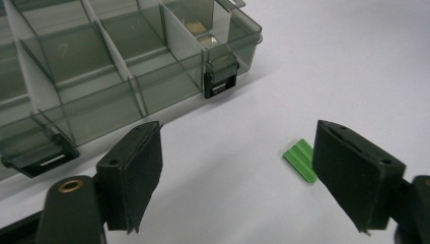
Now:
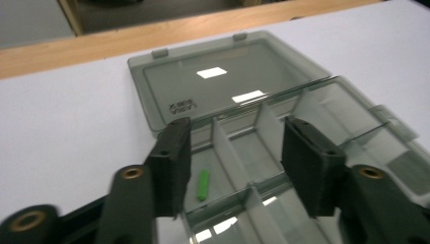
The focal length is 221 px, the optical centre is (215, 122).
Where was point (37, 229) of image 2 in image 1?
on the gripper
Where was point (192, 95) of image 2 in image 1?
out of view
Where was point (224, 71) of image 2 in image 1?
out of view
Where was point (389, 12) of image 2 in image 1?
out of view
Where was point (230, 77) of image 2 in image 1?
out of view
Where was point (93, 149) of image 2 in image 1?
out of view
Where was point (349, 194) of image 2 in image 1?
on the gripper
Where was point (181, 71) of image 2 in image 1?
out of view
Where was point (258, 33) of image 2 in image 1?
out of view
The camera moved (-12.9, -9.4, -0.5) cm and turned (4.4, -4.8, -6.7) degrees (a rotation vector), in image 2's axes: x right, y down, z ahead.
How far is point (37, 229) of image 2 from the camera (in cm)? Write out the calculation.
Match in image 1: it moves with the camera, so can't triangulate
Depth ~ 5.1 cm
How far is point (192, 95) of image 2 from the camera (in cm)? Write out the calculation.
Match in image 1: out of view, so can't triangulate
Depth ~ 24.3 cm
